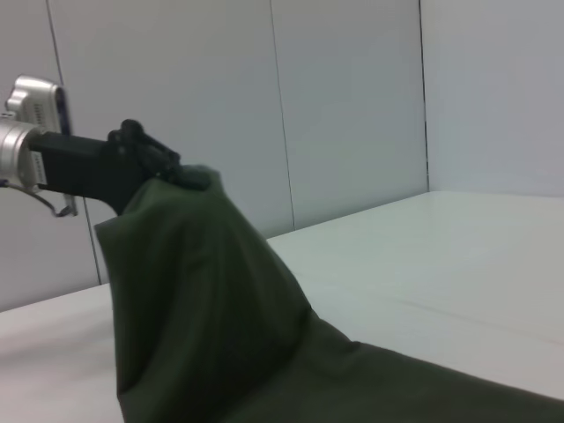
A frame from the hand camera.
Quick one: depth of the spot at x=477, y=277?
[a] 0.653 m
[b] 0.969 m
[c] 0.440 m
[a] 0.653 m
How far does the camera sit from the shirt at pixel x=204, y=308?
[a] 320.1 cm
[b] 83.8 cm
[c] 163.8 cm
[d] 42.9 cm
[d] 42.9 cm
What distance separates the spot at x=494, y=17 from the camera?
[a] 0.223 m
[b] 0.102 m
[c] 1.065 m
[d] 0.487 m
[c] 1.065 m
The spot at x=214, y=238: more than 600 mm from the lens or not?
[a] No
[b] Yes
[a] No
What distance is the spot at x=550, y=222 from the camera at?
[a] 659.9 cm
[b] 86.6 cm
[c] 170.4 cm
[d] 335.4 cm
[b] 86.6 cm
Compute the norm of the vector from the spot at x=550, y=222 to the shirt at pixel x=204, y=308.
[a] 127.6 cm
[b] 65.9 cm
[b] 65.9 cm
